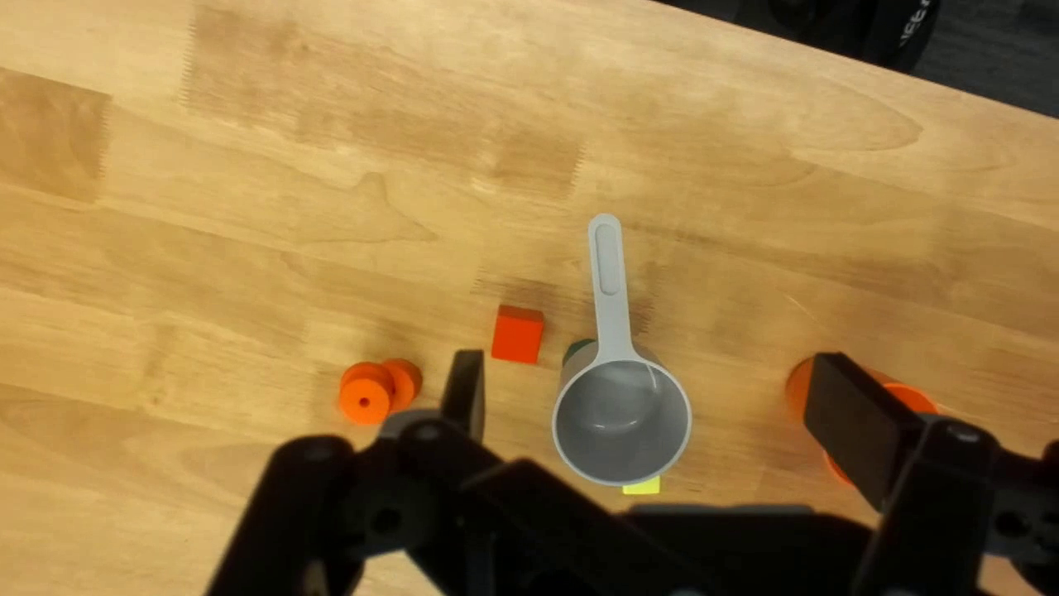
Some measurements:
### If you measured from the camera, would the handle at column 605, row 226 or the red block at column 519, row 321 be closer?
the handle

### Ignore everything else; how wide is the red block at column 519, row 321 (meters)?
0.033 meters

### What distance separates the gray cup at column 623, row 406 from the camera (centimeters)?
43.0 centimeters

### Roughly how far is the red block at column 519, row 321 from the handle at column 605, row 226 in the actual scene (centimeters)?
10.8 centimeters

